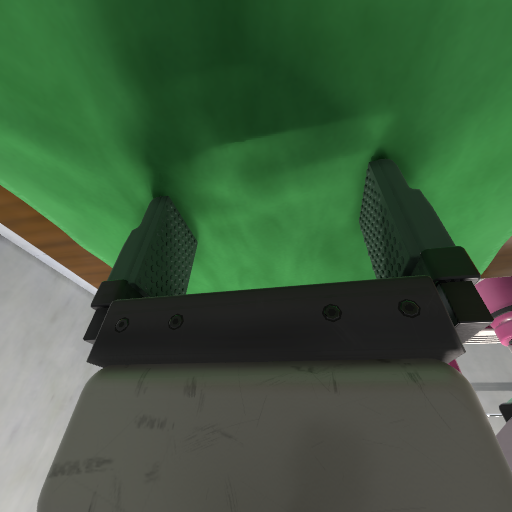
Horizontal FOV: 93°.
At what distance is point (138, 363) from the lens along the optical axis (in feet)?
0.220

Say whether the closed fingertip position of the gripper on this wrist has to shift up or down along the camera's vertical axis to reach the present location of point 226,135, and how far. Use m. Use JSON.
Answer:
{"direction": "up", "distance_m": 0.024}

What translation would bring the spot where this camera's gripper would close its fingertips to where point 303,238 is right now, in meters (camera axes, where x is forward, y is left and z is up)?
(0.017, -0.022, -0.014)

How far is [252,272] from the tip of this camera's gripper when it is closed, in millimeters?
62

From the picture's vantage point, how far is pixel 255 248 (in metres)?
0.155

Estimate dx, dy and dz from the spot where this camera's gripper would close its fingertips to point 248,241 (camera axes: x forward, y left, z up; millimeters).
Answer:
(21, 11, -16)

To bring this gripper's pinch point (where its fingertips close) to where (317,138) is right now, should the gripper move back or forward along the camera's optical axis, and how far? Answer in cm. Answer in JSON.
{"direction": "back", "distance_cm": 3.1}

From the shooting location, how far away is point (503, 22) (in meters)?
0.070

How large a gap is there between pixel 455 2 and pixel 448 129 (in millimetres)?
39

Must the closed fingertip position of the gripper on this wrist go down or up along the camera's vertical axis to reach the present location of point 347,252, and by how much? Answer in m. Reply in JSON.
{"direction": "down", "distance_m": 0.023}

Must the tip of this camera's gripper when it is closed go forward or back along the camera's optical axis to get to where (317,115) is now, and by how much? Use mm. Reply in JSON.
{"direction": "back", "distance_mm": 38}

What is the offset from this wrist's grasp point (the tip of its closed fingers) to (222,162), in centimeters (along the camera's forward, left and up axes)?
(-2.3, 2.1, 1.6)

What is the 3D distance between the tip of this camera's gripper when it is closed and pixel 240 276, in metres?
0.069

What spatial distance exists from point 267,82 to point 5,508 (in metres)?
2.813

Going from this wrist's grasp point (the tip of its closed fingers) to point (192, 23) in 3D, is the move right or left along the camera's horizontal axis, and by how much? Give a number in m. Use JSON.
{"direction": "left", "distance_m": 0.025}

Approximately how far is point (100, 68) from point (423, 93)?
0.110 metres

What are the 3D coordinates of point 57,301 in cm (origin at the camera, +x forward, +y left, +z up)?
(206.0, 168.5, -38.6)

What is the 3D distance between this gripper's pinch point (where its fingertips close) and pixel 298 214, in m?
0.017

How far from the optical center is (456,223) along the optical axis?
132mm

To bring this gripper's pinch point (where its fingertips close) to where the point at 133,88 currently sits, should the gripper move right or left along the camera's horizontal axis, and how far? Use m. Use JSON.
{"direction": "left", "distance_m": 0.049}
